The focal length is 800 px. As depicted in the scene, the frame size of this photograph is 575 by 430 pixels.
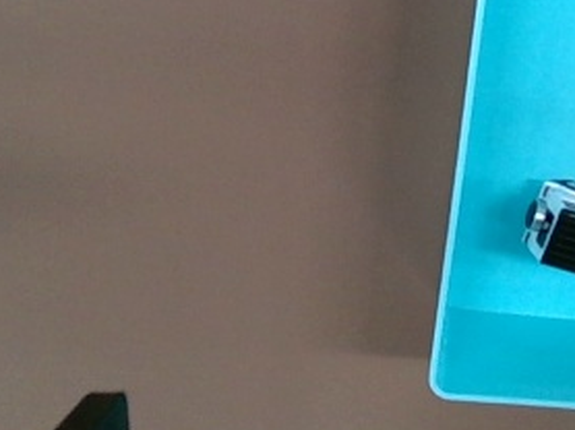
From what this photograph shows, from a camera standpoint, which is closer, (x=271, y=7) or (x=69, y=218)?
(x=271, y=7)

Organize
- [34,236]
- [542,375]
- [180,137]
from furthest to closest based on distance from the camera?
[34,236]
[180,137]
[542,375]

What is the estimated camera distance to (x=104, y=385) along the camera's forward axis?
602mm

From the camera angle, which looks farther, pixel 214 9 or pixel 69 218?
pixel 69 218

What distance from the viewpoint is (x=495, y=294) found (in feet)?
1.76

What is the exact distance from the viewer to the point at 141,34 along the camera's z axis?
50.7cm

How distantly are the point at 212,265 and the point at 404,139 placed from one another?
0.509 ft

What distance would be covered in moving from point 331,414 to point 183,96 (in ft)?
0.81

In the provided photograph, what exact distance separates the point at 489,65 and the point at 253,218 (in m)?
0.18

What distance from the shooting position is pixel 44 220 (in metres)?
0.56

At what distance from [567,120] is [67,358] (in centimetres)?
37.8

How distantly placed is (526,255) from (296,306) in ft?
0.52

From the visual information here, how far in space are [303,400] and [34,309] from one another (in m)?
0.19

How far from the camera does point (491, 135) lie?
49.7cm

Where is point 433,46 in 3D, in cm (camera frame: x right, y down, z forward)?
(9.0, -10.4, 48.3)

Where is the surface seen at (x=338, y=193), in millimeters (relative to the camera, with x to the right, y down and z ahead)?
(34, -14, 526)

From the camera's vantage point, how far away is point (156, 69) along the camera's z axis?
0.51 m

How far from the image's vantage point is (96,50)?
1.690ft

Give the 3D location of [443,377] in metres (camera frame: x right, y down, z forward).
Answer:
(0.091, 0.094, 0.470)

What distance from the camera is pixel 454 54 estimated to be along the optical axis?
48.2 cm

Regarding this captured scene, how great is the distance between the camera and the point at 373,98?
499 millimetres

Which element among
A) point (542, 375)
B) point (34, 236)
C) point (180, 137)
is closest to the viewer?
point (542, 375)

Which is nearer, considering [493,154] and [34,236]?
[493,154]
